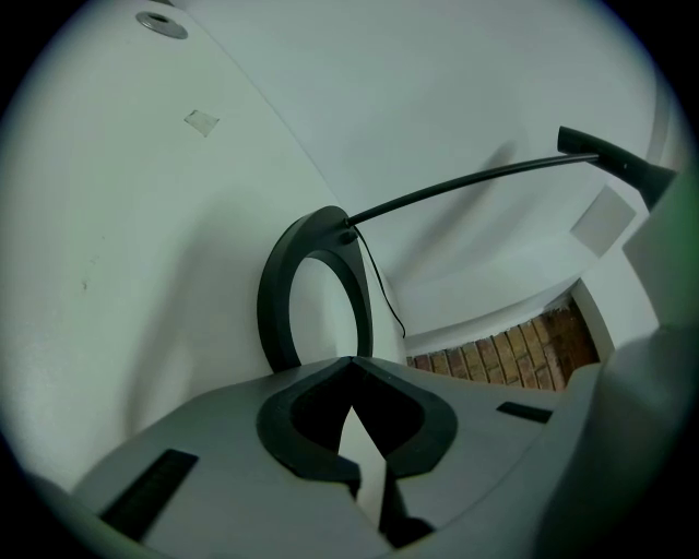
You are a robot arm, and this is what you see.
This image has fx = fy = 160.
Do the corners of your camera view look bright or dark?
The corners of the view are dark.
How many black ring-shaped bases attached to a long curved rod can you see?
There is one black ring-shaped base with a curved rod.
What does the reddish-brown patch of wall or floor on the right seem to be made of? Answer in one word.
Brick
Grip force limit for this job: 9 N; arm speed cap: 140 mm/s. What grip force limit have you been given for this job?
The grip force limit is 9 N.
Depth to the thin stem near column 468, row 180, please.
~12.9 cm
